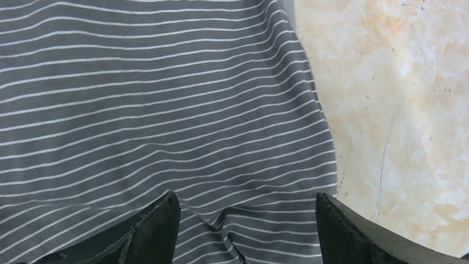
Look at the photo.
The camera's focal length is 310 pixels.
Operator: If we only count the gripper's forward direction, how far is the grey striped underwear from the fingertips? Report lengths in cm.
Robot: About 7 cm.
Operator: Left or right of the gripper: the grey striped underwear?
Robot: Left.
